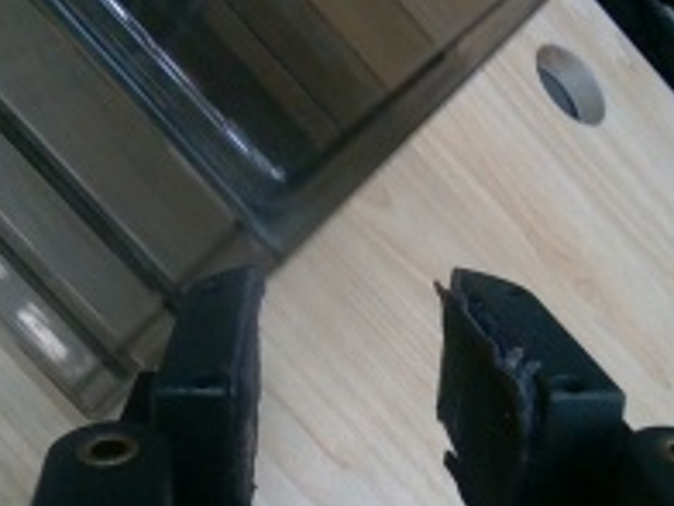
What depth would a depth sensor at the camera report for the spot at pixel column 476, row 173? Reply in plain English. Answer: The depth of the spot at pixel column 476, row 173 is 327 mm.
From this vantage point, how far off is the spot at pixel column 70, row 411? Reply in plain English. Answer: Along the camera's viewing axis, the spot at pixel column 70, row 411 is 190 mm out.
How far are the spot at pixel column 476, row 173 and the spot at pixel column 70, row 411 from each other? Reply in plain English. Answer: The distance of the spot at pixel column 476, row 173 from the spot at pixel column 70, row 411 is about 202 mm.
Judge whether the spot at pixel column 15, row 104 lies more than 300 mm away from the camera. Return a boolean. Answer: False
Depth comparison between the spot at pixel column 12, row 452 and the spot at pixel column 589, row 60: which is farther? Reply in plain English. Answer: Of the spot at pixel column 12, row 452 and the spot at pixel column 589, row 60, the one sitting further away is the spot at pixel column 589, row 60.
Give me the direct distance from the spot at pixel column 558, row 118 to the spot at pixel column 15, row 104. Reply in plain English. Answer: From the spot at pixel column 558, row 118 to the spot at pixel column 15, row 104 it is 299 mm.
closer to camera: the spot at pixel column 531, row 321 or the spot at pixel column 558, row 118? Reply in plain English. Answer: Between the spot at pixel column 558, row 118 and the spot at pixel column 531, row 321, the nearer to the camera turns out to be the spot at pixel column 531, row 321.
